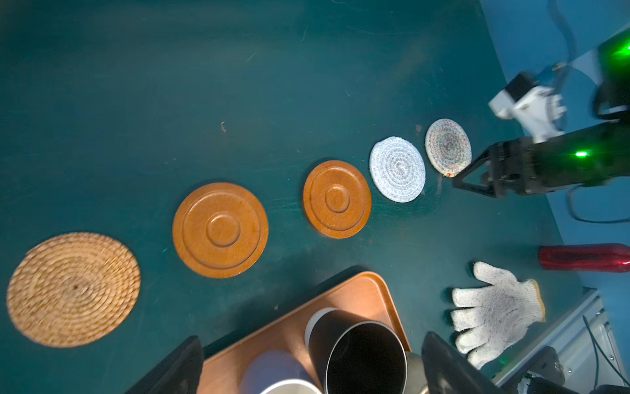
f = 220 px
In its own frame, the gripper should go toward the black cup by 60 millimeters to the right and 183 millimeters down.
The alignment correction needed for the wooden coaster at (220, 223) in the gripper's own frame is 109 millimeters to the left and 43 millimeters down.
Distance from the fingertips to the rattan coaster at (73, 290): 274 millimeters.
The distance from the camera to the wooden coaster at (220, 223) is 271 millimeters.
